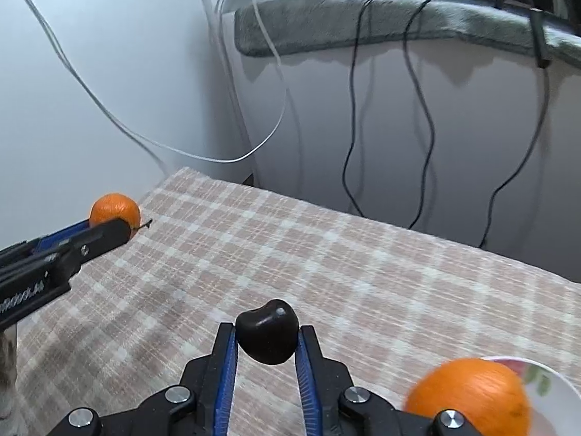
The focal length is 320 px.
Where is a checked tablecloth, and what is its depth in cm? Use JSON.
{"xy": [363, 279], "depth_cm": 26.0}
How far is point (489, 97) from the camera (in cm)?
27.8
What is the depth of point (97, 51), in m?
0.289
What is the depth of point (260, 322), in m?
0.115
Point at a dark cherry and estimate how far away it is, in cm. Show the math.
Location: (265, 331)
Edge pixels: (258, 308), (281, 363)
Size in the image = √((281 − 258)² + (363 − 308)²) = 60 px
Actual size ≈ 2.3 cm
Depth = focal length × actual size ÷ size in the image = 320 × 2.3 ÷ 60 = 12.3 cm
